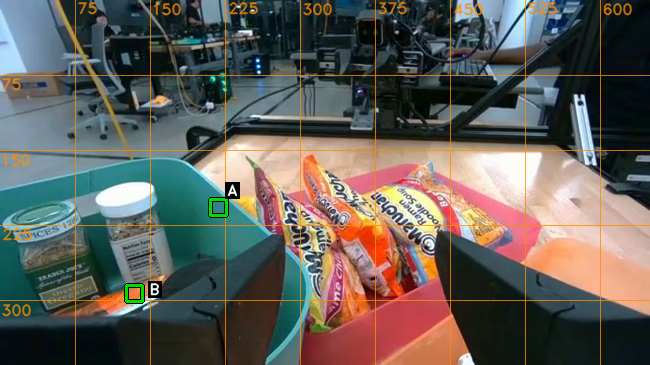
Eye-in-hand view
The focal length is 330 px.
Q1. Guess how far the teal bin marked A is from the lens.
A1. 10.3 inches

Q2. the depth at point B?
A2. 9.8 inches

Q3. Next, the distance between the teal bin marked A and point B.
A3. 3.5 inches

